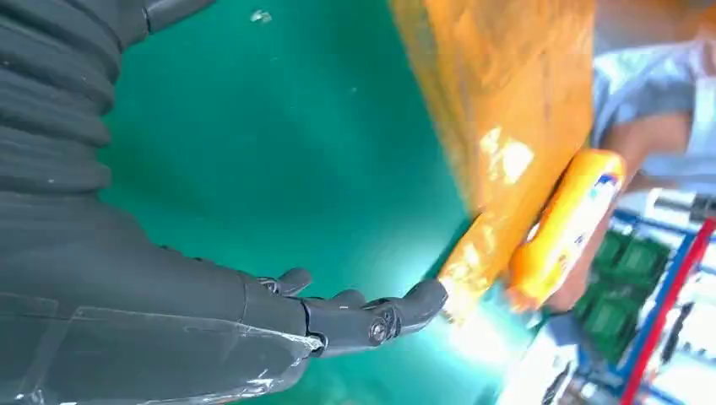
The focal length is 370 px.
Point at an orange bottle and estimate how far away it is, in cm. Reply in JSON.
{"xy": [543, 261], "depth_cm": 51.9}
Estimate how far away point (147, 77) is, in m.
0.189
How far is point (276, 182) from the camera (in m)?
0.259
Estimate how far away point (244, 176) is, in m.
0.241
